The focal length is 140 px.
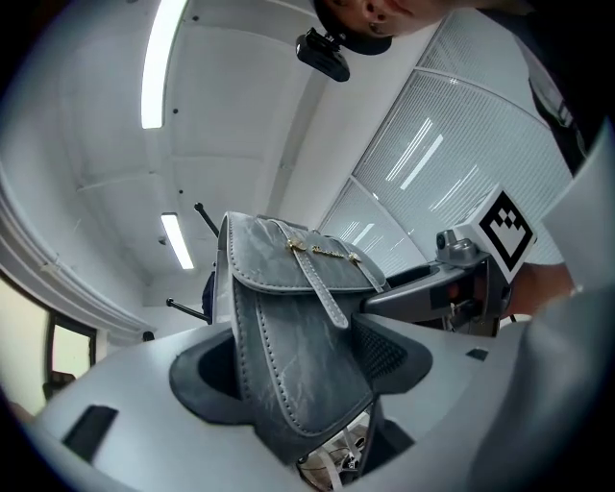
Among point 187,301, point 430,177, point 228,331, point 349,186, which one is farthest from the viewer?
point 187,301

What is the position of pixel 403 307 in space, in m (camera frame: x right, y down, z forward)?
(0.076, 0.049, 0.099)

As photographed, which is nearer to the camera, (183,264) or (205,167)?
(205,167)

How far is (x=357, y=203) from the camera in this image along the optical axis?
1.206 metres

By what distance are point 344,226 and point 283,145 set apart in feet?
4.433

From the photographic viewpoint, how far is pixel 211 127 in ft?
3.983

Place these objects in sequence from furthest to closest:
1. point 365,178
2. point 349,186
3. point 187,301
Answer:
point 187,301 > point 349,186 > point 365,178

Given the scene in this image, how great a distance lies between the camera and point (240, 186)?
1.993m

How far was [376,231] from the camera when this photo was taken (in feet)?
3.548

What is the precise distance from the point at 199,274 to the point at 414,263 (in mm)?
3850

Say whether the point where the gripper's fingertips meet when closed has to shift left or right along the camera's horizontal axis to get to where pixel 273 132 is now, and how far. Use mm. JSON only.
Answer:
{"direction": "left", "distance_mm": 444}

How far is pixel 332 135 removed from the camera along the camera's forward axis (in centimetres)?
137.0

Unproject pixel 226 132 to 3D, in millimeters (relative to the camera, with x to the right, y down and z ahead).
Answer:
(-967, -1361, 1332)

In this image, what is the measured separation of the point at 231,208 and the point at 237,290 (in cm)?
250.6

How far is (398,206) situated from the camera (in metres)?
0.912

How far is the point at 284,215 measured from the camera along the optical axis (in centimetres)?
248.0

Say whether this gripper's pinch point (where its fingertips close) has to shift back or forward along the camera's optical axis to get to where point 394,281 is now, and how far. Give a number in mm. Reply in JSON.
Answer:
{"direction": "forward", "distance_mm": 74}

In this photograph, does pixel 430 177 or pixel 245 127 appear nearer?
pixel 430 177

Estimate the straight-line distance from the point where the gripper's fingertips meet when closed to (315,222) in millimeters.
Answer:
1667

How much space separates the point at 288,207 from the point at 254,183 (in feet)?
2.186

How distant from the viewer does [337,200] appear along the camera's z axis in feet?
4.564

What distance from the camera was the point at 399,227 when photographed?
91.0 cm

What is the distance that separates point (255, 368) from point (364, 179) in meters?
1.338

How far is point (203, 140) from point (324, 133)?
1460 millimetres

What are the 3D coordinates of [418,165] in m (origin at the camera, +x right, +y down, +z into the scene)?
(0.734, -0.532, 0.749)

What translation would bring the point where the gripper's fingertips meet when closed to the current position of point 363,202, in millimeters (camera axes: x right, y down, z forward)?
(468, -425, 1047)

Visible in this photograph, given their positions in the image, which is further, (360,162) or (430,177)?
(360,162)
